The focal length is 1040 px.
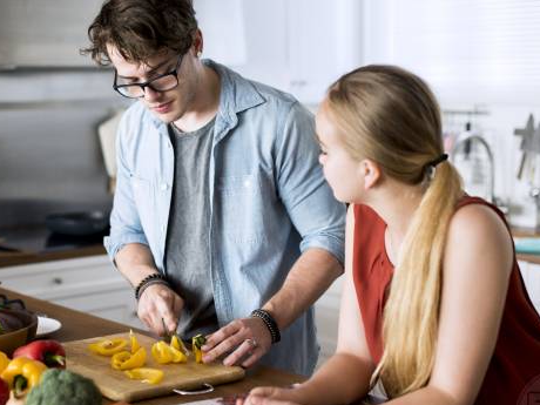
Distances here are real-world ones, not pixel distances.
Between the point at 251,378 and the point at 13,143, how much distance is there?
292cm

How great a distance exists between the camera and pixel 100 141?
5051 mm

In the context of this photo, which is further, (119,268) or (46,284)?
(46,284)

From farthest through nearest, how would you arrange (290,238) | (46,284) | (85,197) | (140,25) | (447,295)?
(85,197), (46,284), (290,238), (140,25), (447,295)

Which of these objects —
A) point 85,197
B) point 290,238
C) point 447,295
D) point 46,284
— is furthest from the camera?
point 85,197

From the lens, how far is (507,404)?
6.38ft

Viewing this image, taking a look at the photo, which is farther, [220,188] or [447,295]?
[220,188]

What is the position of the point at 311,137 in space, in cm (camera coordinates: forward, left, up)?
(266, -11, 17)

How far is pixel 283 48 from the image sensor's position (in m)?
5.19

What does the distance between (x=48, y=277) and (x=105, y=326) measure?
5.27 ft

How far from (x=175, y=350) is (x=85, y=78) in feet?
9.83

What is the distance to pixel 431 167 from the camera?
1.92 metres

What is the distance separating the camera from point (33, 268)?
4.10 meters

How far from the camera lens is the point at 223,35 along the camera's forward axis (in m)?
4.76

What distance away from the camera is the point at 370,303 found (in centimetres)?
204

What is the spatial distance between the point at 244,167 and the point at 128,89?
0.38m

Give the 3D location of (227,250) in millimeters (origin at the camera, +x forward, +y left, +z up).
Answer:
(2684, 111, -125)

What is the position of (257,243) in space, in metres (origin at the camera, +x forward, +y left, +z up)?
(2.67, 0.03, -0.11)

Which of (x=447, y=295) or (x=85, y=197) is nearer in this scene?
(x=447, y=295)

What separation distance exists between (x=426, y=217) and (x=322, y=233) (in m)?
0.77

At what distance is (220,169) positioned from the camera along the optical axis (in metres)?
2.67

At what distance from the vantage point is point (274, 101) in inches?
105

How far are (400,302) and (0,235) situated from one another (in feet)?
10.3
